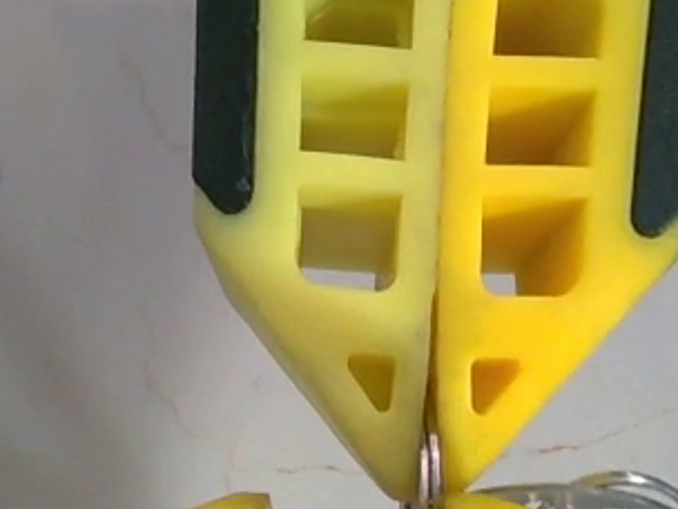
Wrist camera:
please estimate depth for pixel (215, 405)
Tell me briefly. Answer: The camera is 12.5 inches from pixel (215, 405).
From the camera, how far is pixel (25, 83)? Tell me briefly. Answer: It's about 18.4 inches away.
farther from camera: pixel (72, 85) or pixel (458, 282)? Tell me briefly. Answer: Pixel (72, 85) is further.
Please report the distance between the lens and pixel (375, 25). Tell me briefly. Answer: Approximately 3.7 inches.
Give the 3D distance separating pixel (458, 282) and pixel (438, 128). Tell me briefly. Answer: They're about 0.6 inches apart.
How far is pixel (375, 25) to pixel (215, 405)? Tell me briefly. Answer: Looks like 9.5 inches.
